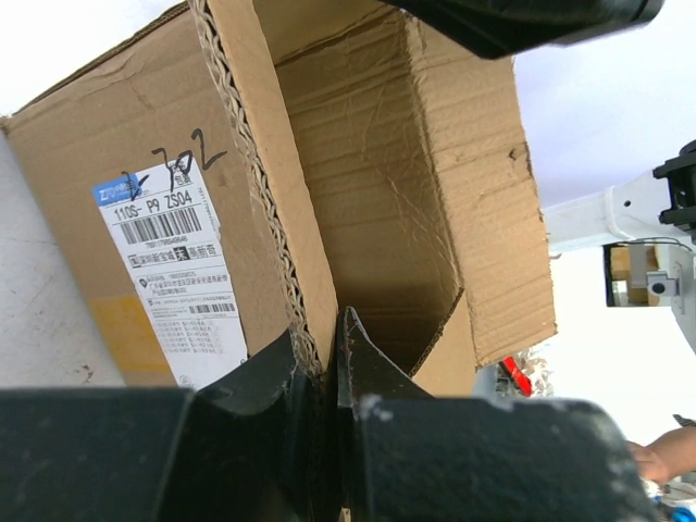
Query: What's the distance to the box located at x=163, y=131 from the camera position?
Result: 18.9 centimeters
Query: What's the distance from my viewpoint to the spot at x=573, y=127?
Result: 72.9 centimeters
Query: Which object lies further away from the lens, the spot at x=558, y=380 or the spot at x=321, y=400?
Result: The spot at x=558, y=380
